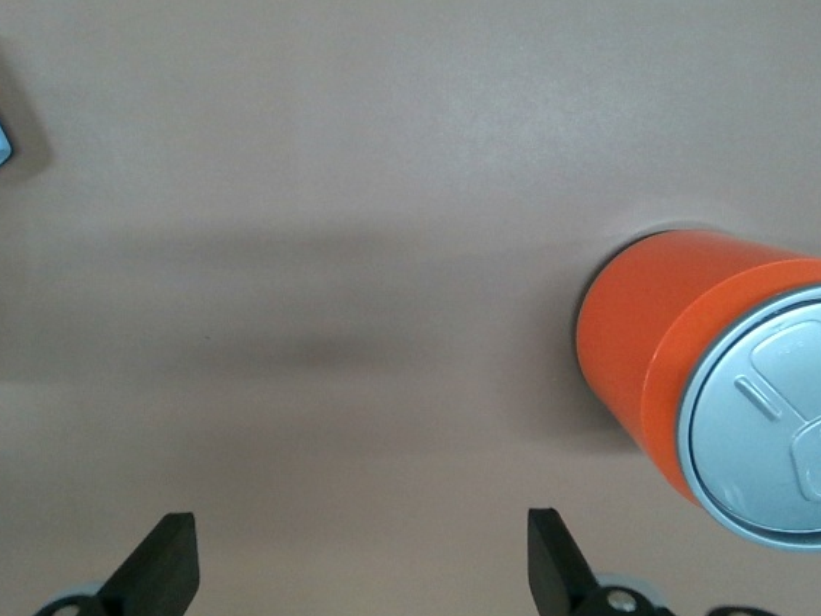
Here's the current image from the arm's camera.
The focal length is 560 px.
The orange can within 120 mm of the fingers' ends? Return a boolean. false
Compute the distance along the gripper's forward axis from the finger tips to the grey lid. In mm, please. 152
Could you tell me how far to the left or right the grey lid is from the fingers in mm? right: 224
